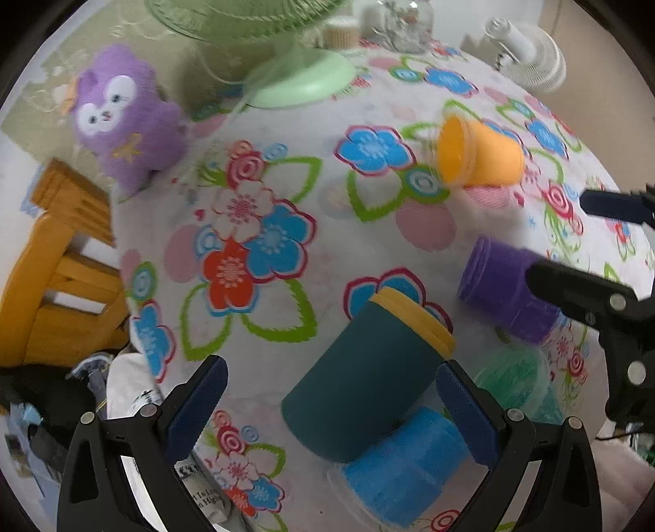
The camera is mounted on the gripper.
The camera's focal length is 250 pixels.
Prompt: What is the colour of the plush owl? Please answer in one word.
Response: Purple

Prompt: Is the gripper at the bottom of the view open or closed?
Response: The gripper is open.

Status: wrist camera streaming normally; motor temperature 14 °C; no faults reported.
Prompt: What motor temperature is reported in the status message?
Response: 14 °C

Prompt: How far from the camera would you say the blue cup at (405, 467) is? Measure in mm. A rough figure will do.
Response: About 109 millimetres

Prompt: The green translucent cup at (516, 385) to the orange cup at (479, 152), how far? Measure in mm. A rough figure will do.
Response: About 187 millimetres

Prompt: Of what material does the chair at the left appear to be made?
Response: The chair appears to be made of wood.

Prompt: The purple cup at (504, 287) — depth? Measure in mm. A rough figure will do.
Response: About 133 millimetres

